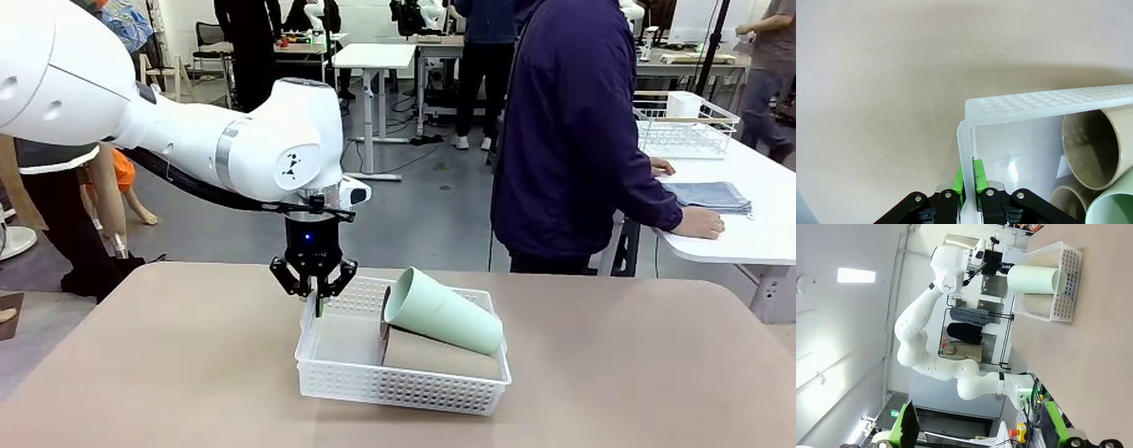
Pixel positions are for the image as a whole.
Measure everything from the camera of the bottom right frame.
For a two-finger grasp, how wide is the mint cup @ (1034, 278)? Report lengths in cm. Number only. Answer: 7.3
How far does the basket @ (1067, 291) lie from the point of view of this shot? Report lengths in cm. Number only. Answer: 55.1
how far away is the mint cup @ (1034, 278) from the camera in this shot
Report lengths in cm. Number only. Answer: 56.8
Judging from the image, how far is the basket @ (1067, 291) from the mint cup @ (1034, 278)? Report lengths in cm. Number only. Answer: 9.1
